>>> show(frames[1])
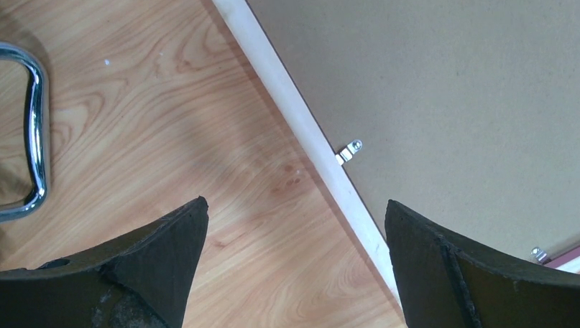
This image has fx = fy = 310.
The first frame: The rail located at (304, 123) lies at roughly 20.7 cm from the camera.
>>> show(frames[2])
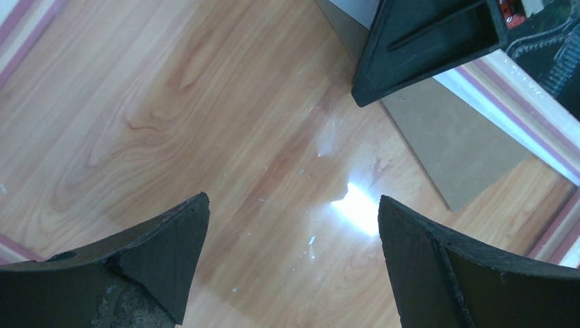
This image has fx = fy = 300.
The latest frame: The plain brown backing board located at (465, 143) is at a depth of 23.6 cm.
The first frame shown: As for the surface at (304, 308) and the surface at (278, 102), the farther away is the surface at (304, 308).
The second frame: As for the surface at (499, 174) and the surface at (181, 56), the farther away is the surface at (499, 174).
